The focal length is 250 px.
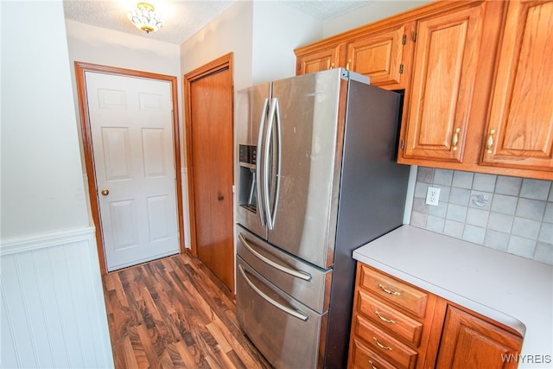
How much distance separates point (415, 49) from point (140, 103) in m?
2.45

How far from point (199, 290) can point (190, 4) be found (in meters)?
2.40

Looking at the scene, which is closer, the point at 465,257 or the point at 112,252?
the point at 465,257

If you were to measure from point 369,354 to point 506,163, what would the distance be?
1.14 meters

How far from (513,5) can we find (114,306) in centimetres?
314

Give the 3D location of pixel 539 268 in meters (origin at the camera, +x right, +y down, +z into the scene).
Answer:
(1.27, 0.41, 1.22)

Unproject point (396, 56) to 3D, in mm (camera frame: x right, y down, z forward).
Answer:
(651, -696, 1368)

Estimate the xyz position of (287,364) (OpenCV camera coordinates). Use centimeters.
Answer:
(6, 105, 147)

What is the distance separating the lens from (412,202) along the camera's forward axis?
1.69 m

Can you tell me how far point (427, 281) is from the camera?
109cm

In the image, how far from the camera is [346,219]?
1.26m

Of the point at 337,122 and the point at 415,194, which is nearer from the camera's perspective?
the point at 337,122

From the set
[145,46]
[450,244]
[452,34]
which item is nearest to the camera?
[452,34]

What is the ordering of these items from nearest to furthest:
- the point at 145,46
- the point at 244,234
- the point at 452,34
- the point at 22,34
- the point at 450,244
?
1. the point at 22,34
2. the point at 452,34
3. the point at 450,244
4. the point at 244,234
5. the point at 145,46

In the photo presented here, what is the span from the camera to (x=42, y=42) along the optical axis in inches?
39.2

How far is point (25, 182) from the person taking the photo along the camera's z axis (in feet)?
3.38

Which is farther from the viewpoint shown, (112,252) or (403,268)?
(112,252)

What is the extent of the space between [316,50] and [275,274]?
1519 millimetres

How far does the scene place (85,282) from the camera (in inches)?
47.7

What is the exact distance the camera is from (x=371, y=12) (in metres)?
1.74

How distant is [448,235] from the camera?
1.56 metres

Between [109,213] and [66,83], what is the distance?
6.07 feet

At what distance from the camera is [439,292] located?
3.45 feet
